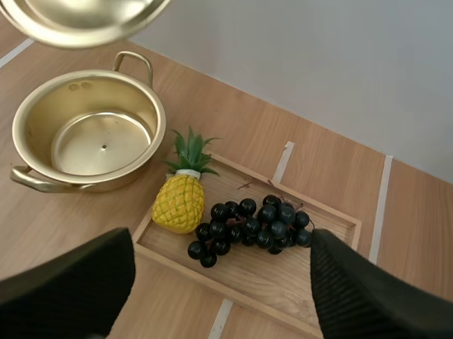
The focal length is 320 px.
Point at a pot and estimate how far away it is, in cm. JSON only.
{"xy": [88, 130], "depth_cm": 44.3}
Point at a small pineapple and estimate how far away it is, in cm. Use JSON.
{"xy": [179, 201], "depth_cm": 35.6}
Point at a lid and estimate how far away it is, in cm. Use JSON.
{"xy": [70, 3], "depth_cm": 26.7}
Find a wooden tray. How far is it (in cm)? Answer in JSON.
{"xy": [271, 285], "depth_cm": 38.6}
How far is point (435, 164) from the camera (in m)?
0.516
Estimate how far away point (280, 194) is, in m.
0.447
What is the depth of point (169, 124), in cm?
48.2
